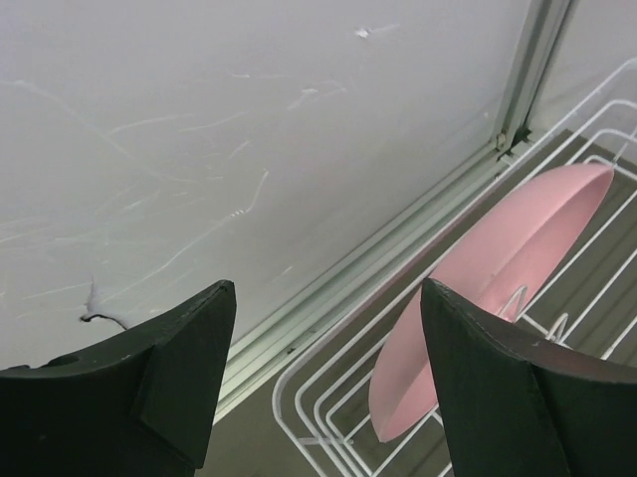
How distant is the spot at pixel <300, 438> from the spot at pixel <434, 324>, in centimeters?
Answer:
22.5 centimetres
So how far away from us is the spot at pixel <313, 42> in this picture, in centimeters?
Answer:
23.8 centimetres
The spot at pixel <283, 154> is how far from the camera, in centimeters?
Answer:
28.4 centimetres
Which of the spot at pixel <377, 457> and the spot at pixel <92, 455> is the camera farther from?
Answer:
the spot at pixel <377, 457>
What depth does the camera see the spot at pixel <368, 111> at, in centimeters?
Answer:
31.2 centimetres
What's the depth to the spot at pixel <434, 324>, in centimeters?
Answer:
12.7 centimetres
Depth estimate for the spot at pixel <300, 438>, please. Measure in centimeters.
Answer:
30.3 centimetres
